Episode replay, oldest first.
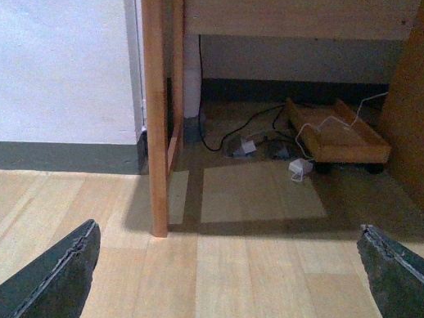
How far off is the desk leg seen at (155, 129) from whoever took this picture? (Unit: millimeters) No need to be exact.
659 millimeters.
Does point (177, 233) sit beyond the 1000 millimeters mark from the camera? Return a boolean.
False
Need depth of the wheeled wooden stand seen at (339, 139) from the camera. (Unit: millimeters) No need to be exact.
1184 millimeters.
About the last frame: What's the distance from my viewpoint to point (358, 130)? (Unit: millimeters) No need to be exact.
1244 millimeters.
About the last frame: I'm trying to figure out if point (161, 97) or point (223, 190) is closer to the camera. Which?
Point (161, 97).
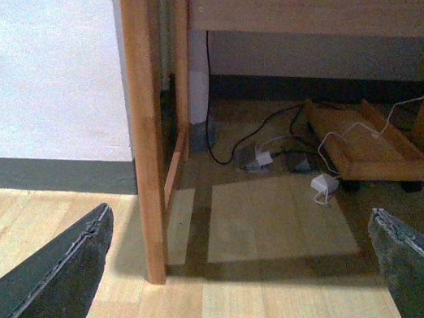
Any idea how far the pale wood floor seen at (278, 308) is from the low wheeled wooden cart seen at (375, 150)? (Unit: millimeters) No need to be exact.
611 millimeters.
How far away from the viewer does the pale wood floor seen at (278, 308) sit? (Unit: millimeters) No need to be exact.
622 millimeters.
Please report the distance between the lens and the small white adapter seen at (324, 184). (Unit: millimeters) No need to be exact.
916 millimeters.
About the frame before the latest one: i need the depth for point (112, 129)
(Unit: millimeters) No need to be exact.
1026 millimeters.
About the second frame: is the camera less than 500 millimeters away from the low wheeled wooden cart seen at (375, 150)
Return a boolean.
False
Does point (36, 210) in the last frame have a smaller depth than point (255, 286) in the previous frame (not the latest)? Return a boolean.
False
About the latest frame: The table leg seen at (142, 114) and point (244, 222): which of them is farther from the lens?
Point (244, 222).
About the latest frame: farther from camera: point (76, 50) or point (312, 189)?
Point (312, 189).
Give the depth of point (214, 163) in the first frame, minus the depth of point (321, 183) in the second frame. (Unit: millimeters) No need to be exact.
185 millimeters.
